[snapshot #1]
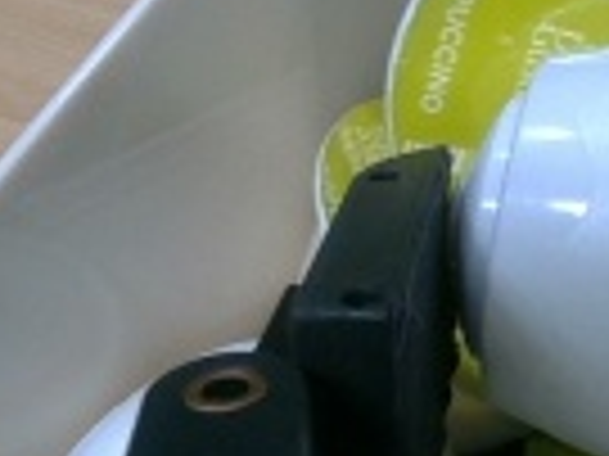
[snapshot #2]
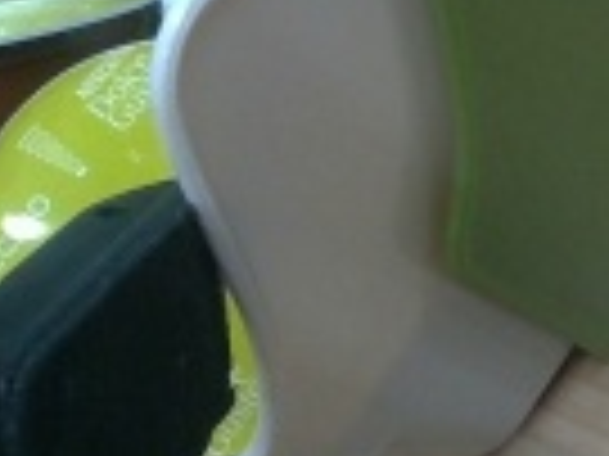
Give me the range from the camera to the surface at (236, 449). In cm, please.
11.6 centimeters

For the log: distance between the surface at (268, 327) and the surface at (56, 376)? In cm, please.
3.0 centimeters

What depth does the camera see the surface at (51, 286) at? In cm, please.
7.7 centimeters

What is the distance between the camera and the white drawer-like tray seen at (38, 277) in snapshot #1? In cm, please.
10.5 centimeters

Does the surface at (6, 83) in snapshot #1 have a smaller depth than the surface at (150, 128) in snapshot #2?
No

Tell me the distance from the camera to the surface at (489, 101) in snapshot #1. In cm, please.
10.9 centimeters

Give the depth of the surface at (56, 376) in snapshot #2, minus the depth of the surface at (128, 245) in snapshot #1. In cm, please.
-4.3 centimeters

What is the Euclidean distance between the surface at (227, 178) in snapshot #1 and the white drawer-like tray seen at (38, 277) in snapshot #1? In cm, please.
2.7 centimeters

